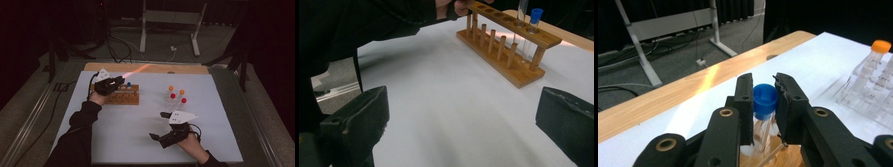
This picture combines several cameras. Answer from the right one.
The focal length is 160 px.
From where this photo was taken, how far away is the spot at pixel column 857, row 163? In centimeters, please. Depth: 4.8 centimeters.
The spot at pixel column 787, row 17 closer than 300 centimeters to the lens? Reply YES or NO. YES
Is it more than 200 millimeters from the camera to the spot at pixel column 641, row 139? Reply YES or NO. YES
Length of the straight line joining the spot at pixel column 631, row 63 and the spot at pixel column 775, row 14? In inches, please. About 55.5 inches apart.
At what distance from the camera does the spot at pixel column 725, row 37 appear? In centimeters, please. Roughly 200.8 centimeters.
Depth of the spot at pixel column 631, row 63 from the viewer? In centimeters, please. Approximately 154.9 centimeters.
